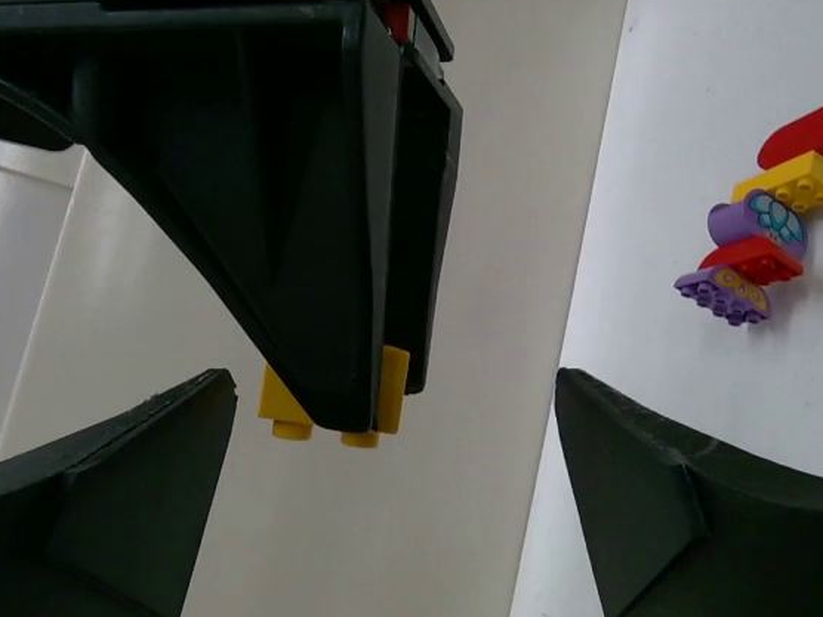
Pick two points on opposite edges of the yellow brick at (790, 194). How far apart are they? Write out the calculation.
Real span ≈ 3.6 cm
Endpoints: (779, 165), (798, 212)
Span in the image = √((798 - 779)² + (212 - 165)²) = 51 px
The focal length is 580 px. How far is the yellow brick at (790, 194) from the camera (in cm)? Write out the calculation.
Depth = focal length · real span / span in the image = 580 · 3.6 / 51 = 40.9 cm
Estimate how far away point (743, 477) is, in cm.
7.8
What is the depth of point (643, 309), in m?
0.566
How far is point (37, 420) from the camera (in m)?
0.519
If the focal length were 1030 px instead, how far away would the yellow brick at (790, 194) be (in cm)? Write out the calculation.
Depth = focal length · real span / span in the image = 1030 · 3.6 / 51 = 72.7 cm
